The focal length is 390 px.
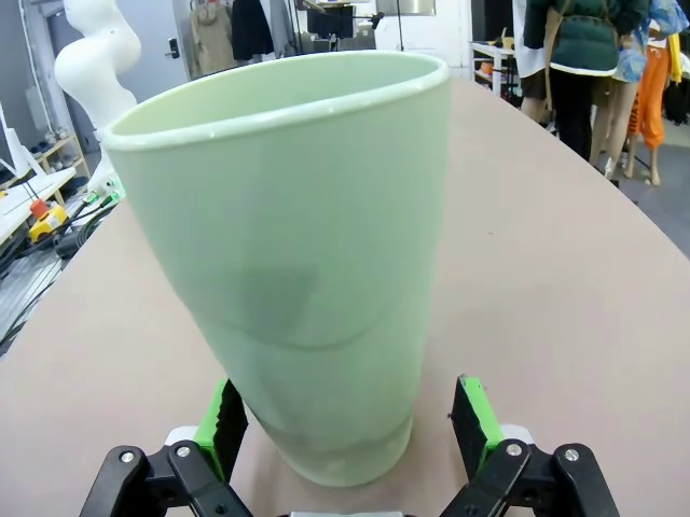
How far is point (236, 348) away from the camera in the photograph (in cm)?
9.4

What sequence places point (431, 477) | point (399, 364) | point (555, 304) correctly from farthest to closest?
point (555, 304) → point (431, 477) → point (399, 364)

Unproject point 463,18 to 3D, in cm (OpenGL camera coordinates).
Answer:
(120.0, 261.1, -329.2)

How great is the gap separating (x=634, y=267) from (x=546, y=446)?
0.585ft

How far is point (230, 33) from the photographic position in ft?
10.171

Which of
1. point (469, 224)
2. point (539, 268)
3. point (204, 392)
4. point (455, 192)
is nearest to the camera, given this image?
point (204, 392)

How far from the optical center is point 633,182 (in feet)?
6.802

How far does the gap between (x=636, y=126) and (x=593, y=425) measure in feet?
8.895

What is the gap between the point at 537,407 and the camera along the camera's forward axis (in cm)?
17.7

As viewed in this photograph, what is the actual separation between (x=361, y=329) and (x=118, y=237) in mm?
381

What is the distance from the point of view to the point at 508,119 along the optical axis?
1.752 ft

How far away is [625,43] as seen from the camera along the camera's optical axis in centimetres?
130.1

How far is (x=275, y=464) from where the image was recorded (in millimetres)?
171

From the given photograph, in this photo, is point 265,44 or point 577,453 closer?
point 577,453

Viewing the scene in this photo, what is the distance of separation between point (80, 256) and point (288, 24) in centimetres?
364.1

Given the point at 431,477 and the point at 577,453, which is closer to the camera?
the point at 577,453

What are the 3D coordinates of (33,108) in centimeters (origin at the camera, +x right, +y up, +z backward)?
(-262.7, 139.5, -232.2)

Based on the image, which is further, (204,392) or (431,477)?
(204,392)

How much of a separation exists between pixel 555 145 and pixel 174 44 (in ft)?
12.108

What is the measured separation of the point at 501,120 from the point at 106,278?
1.840 feet

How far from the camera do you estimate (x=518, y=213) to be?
0.321 m

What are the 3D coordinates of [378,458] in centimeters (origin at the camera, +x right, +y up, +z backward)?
(1.3, -7.4, -14.5)

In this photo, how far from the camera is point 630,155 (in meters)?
2.125
